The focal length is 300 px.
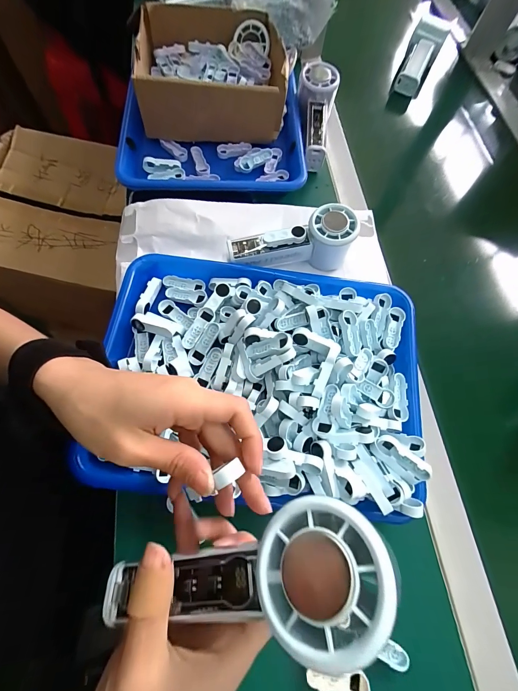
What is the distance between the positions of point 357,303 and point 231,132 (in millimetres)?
311

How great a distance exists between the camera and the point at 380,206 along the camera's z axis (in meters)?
0.988

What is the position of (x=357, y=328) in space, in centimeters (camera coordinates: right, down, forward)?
(10.5, -1.8, 32.0)

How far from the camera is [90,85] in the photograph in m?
0.844

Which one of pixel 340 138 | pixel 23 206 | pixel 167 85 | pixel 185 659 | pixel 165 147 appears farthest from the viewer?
pixel 23 206

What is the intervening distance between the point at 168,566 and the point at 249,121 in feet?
1.618

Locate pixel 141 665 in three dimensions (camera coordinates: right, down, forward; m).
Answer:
(-0.052, 0.142, 0.133)

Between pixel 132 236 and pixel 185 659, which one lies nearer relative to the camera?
pixel 185 659

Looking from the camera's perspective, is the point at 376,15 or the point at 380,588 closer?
the point at 380,588

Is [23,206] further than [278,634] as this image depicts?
Yes

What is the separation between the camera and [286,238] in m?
0.346

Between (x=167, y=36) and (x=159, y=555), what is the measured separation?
0.726 metres

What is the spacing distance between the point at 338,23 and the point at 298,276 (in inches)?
19.06

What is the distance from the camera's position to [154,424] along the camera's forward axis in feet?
0.547

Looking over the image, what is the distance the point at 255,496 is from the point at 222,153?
1.486 ft

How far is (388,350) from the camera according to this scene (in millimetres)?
320

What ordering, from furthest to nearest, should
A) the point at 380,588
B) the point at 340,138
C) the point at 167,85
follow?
the point at 340,138 > the point at 167,85 > the point at 380,588

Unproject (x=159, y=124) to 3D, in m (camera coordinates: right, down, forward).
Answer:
(-0.141, -0.312, 0.421)

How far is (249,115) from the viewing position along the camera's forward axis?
0.401 metres

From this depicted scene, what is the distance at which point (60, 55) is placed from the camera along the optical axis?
2.658 ft

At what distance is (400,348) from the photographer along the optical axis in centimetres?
33.5

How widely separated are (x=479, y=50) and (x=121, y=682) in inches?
38.86

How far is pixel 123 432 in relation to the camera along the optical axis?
161 mm
